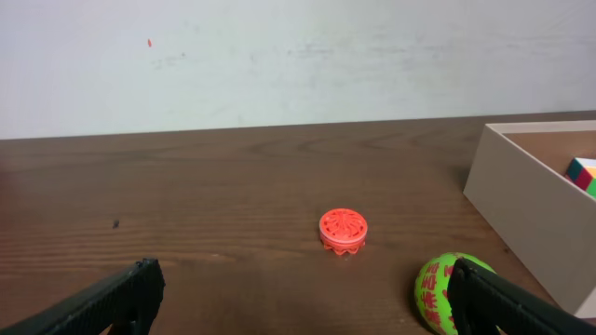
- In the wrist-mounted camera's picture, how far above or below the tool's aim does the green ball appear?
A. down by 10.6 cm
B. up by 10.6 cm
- A.
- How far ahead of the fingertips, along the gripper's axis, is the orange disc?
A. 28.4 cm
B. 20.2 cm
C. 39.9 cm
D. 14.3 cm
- B.
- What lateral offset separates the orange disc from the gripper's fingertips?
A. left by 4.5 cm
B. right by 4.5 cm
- B.
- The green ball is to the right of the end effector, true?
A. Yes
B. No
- A.
